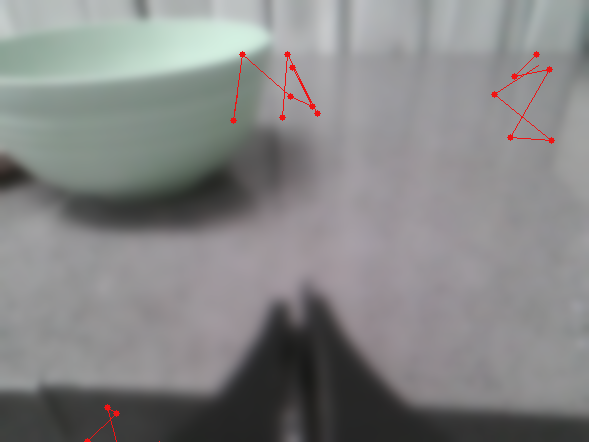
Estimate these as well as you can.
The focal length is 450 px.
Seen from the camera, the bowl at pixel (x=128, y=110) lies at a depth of 23 cm.
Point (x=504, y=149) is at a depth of 37 cm.
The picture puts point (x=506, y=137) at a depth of 39 cm.
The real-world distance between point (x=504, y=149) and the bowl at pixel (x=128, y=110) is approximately 29 cm.
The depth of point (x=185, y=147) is 26 cm.
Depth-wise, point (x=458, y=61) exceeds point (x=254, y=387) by 57 cm.
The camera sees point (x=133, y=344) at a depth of 20 cm.
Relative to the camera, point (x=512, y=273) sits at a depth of 23 cm.
